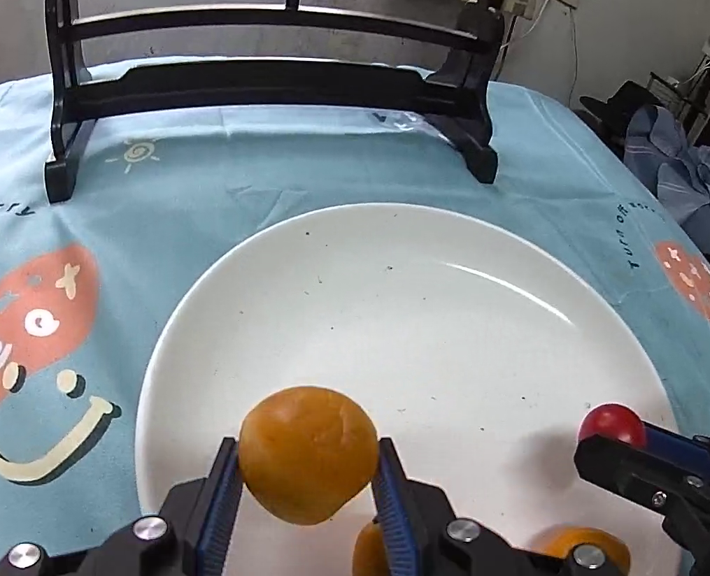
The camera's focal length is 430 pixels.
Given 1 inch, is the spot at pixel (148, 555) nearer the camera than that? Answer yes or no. no
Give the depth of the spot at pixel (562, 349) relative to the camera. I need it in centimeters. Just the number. 23
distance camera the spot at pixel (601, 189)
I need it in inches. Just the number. 16
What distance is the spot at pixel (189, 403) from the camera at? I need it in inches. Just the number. 6
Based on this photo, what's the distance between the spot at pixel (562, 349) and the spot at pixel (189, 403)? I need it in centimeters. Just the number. 20
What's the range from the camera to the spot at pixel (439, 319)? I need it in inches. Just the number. 9
